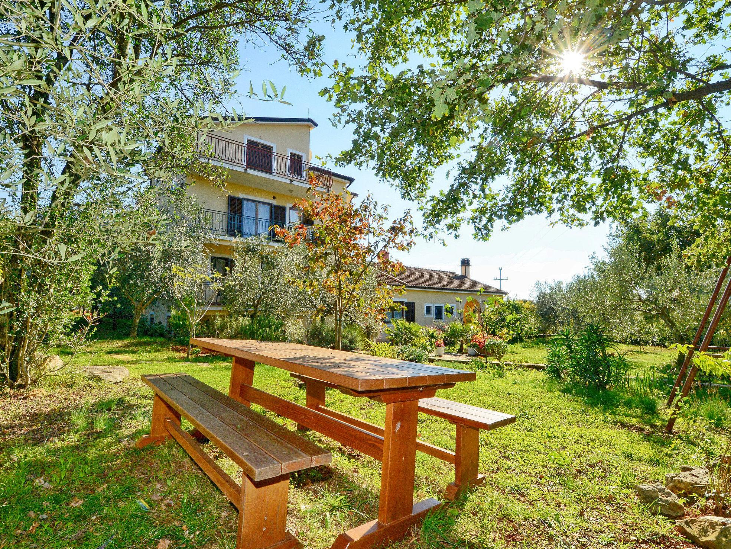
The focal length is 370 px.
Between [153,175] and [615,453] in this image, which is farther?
[615,453]

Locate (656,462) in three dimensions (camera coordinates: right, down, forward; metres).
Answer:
(3.04, 1.97, 3.80)

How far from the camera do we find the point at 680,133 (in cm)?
579

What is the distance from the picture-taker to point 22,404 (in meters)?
4.88

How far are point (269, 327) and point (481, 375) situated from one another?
257 inches

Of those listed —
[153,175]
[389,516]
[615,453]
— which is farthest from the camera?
[615,453]

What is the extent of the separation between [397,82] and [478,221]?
2.71 meters

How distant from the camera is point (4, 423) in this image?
4165mm

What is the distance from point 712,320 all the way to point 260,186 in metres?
17.6

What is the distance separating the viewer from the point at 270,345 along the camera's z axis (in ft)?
14.6

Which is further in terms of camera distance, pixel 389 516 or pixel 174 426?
pixel 174 426

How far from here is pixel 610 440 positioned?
446 cm

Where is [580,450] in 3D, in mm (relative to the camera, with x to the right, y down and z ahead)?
(2414, 1984, 4101)

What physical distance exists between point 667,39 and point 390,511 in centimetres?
641

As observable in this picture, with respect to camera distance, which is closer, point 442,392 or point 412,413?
point 412,413

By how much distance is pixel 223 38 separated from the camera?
722 cm

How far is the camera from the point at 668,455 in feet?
13.2

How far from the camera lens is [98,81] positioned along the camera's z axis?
2.51m

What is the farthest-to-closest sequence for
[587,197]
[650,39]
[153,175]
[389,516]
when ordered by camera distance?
[587,197]
[650,39]
[153,175]
[389,516]

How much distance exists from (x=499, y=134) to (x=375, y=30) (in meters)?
2.45

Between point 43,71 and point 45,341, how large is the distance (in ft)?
13.6

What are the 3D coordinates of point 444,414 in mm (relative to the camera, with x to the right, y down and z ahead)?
(656, 1171, 3052)

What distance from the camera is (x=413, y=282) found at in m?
23.9
